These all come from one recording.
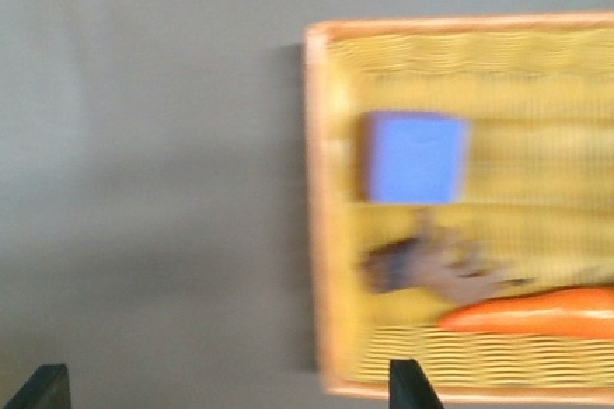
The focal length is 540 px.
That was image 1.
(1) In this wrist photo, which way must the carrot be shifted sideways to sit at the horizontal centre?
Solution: left
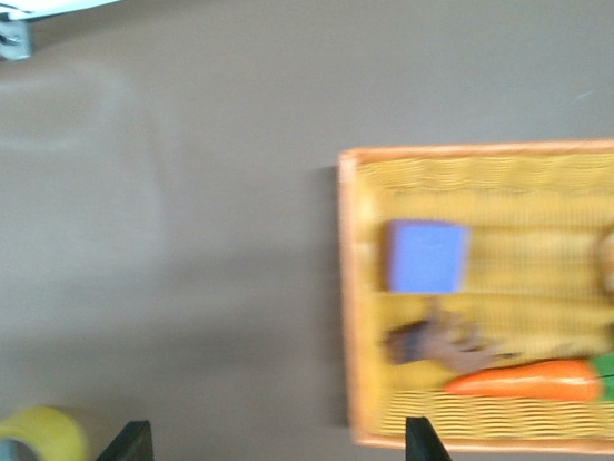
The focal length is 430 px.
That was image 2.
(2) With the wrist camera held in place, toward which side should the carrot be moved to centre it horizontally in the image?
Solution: left
